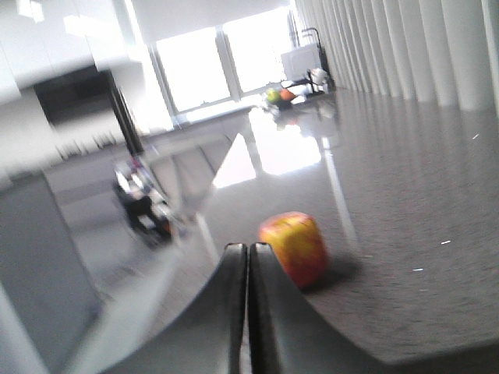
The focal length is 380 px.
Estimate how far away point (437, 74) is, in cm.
110.5
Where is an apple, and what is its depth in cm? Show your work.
Location: (291, 233)
Endpoints: (276, 216), (322, 274)
Span in the image = sqrt((322 - 276)^2 + (274 - 216)^2) = 74 px
Real span ≈ 7.6 cm
Depth = focal length * real span / span in the image = 380 * 7.6 / 74 = 39.0 cm
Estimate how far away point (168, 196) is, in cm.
198.2
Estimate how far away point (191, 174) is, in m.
1.885
